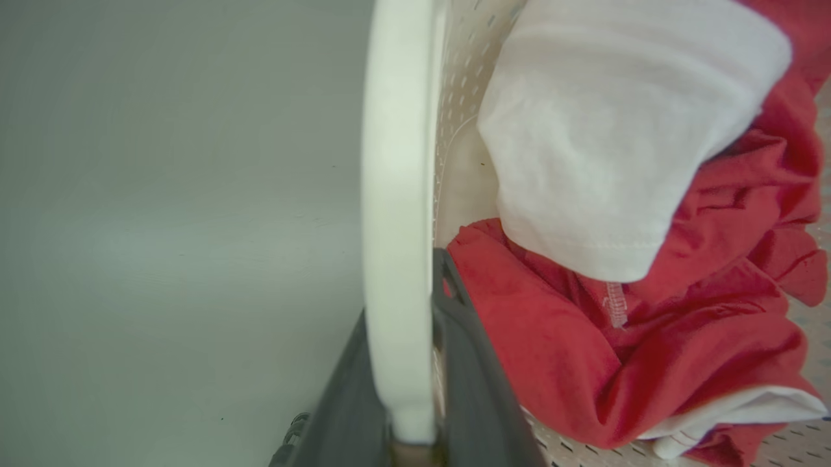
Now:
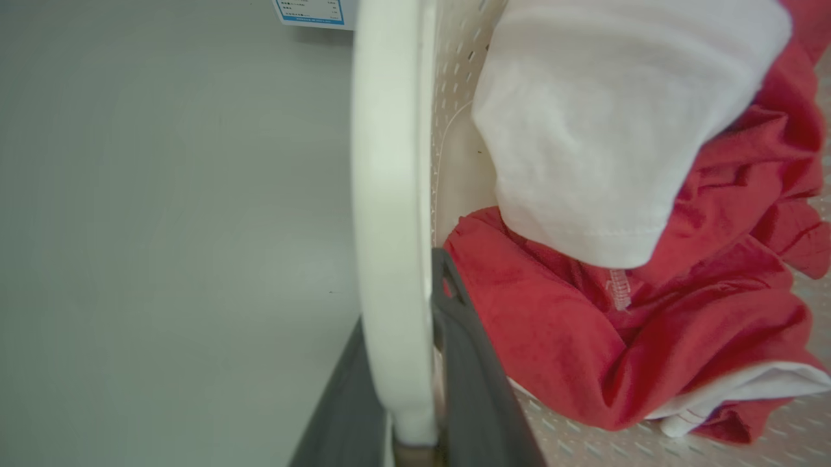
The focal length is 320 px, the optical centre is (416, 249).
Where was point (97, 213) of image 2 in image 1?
[221, 65]
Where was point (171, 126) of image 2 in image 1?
[265, 19]
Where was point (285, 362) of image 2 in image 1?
[330, 153]
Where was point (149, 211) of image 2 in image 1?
[252, 66]
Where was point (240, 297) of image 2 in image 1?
[305, 115]
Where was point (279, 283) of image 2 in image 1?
[327, 109]
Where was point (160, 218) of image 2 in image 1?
[258, 70]
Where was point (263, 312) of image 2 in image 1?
[317, 124]
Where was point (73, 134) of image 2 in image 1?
[205, 20]
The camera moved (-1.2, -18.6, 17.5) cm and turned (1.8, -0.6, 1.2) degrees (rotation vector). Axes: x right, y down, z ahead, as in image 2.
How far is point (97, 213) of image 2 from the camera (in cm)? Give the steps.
Match in image 1: (221, 65)
Lens distortion: too large to triangulate
Depth by eye ≈ 22.1 cm
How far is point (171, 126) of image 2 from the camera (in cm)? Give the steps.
Match in image 1: (265, 19)
Lens distortion: too large to triangulate
Depth by eye ≈ 23.1 cm
